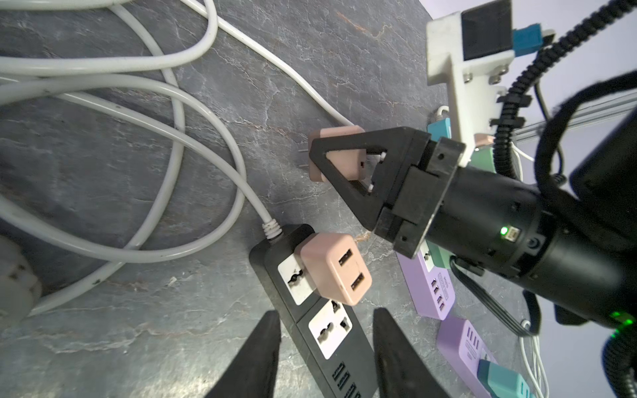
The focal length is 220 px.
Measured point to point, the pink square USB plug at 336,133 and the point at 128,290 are 6.8in apart.
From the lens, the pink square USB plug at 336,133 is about 7.1in away.
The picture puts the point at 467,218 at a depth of 5.1in.
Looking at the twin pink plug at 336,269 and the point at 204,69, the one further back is the point at 204,69.
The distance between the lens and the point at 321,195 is 9.2in.
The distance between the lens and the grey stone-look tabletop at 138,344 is 5.5in.
